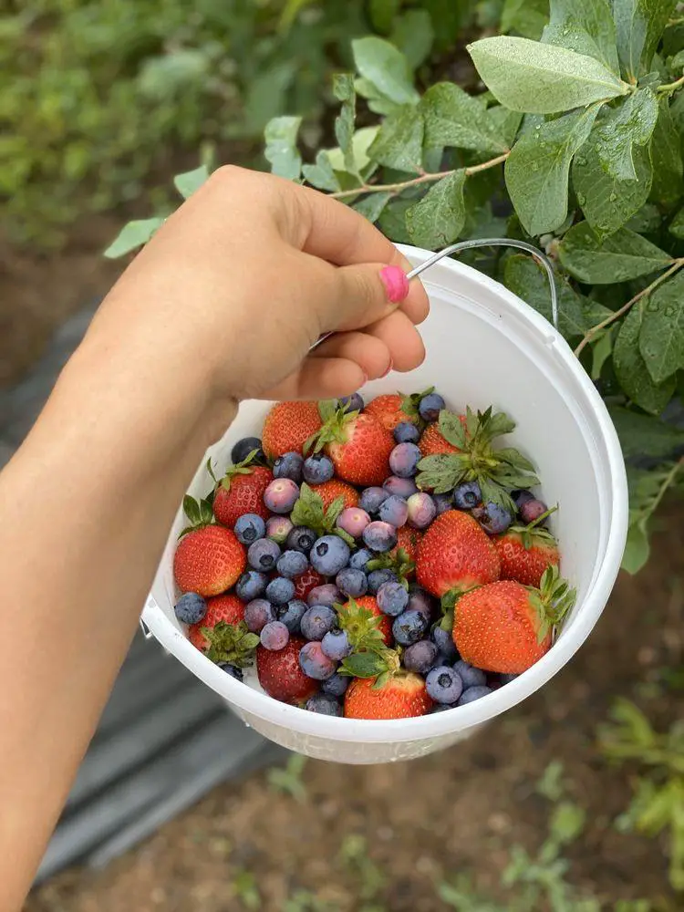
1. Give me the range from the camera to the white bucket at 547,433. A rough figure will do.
60 centimeters.
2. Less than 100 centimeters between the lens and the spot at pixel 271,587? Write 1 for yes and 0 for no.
1
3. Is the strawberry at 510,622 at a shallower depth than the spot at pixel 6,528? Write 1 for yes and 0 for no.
0
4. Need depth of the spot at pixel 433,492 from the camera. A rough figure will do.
61 centimeters.
